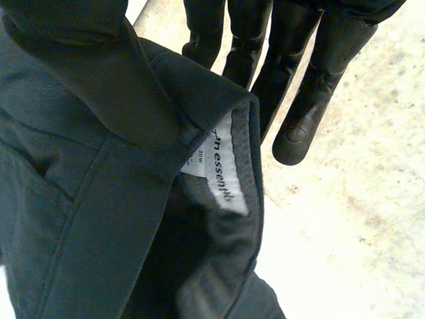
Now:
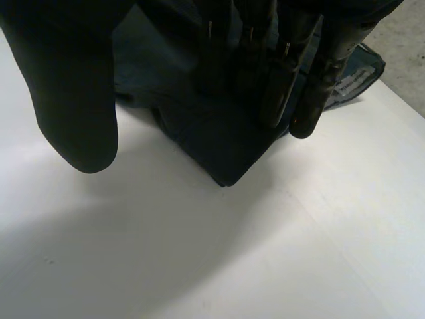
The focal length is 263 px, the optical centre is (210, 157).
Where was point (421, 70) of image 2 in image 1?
[295, 197]
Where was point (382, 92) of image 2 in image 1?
[271, 214]
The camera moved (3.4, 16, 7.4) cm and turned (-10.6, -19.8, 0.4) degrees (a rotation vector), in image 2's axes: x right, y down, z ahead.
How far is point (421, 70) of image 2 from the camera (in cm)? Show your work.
Same point in image 1: (295, 197)
Lens distortion: small
Corrected for the turn = (295, 197) rotated by (10.6, 19.8, -0.4) degrees = (412, 150)
Parallax in y = 150 - 70 = 80 px
Pixels from centre = 150 - 157 = -7 px
Depth = (focal length × move down - pixels from centre × move ahead) / parallax = (263 × 16 - (-7) × 7.4) / 80 = (4208 - (-51.8)) / 80 = 4259.8 / 80 = 53.2 cm
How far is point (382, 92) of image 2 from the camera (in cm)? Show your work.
Same point in image 1: (271, 214)
Lens distortion: small
Corrected for the turn = (271, 214) rotated by (10.6, 19.8, -0.4) degrees = (377, 168)
Parallax in y = 168 - 92 = 76 px
Pixels from centre = 168 - 157 = 11 px
Depth = (focal length × move down - pixels from centre × move ahead) / parallax = (263 × 16 - 11 × 7.4) / 76 = (4208 - 81.4) / 76 = 4126.6 / 76 = 54.3 cm
